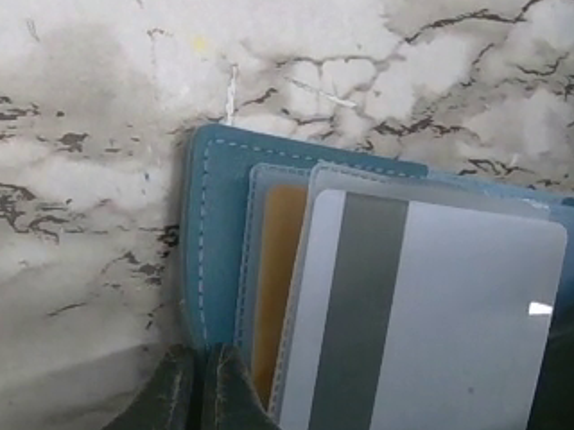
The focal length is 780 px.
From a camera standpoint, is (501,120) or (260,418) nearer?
(260,418)

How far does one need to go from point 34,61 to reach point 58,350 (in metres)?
0.05

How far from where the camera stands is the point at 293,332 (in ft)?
0.50

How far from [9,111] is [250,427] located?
7.5 centimetres

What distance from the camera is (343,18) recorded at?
6.81 inches

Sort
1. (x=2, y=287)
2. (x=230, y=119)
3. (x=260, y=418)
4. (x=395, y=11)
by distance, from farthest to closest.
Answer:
(x=395, y=11) > (x=230, y=119) > (x=2, y=287) > (x=260, y=418)

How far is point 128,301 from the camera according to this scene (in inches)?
5.82

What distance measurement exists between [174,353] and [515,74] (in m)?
0.12

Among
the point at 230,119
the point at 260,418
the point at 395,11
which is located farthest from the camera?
the point at 395,11

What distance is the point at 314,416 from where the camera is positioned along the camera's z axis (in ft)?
0.51

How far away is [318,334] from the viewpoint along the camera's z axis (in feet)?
0.50

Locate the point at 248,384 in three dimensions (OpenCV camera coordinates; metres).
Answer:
(-0.006, 0.026, 0.119)

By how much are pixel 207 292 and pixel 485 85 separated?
3.50 inches

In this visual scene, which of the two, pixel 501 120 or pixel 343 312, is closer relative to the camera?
pixel 343 312

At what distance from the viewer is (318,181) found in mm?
155

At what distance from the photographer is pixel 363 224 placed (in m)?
0.15

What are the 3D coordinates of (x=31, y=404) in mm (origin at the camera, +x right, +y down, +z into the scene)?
(-47, 35, 138)

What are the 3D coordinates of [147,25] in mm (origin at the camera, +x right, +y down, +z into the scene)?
(-27, -36, 151)

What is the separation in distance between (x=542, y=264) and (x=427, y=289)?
0.99 inches

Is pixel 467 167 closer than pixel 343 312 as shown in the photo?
No

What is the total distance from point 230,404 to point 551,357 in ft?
0.28

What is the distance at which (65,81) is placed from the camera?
14.3 cm

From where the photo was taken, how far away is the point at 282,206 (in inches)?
6.11
